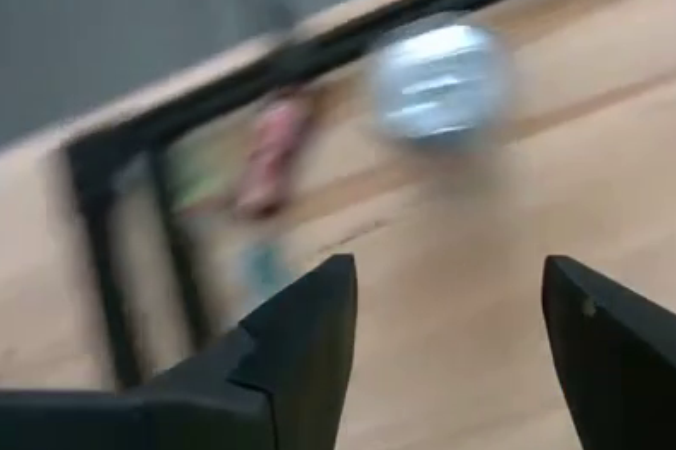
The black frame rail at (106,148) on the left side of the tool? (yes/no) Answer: yes
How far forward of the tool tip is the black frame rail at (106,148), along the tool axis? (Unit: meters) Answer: 0.271 meters
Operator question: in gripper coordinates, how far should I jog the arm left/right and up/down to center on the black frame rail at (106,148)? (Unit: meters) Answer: left 0.218 meters; down 0.049 meters
